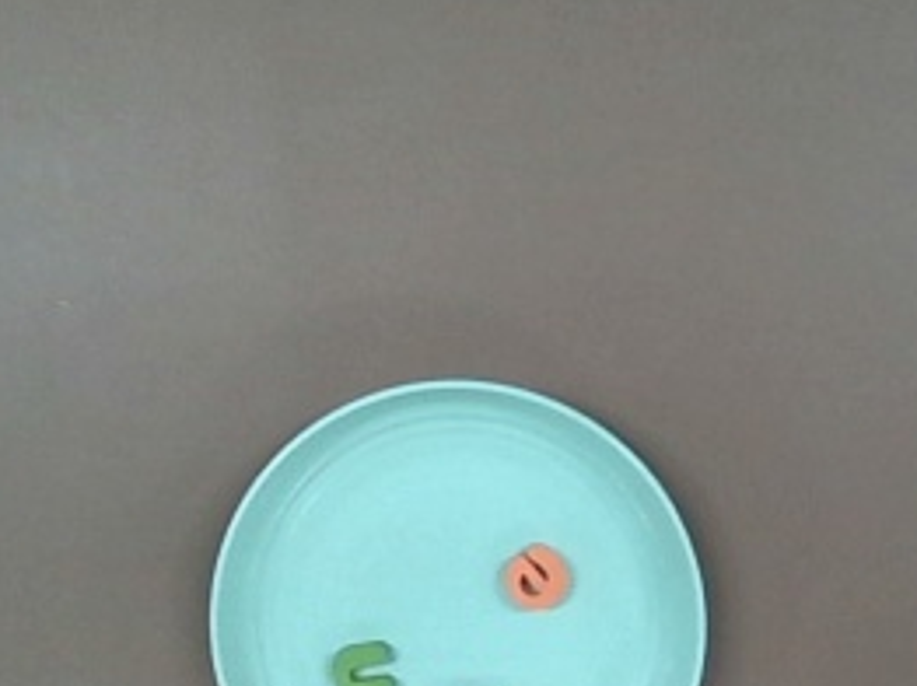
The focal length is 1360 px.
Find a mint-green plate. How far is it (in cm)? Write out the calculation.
Location: (376, 533)
Edge pixels: (211, 624), (705, 624)
Span in pixels = 705 - 211 = 494 px
True span ≈ 19.9 cm
Depth = focal length · true span / span in pixels = 1360 · 19.9 / 494 = 54.8 cm
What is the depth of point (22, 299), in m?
0.555
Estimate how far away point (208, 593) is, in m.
0.571
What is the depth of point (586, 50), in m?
0.535
